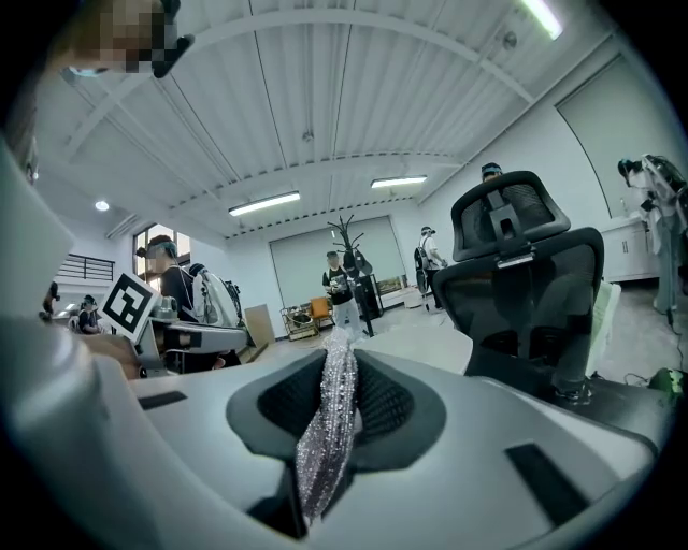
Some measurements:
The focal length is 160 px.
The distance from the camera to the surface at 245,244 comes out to 3.97 metres.
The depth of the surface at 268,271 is 4.01 metres.
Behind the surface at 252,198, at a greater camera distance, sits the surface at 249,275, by 1.30 metres.
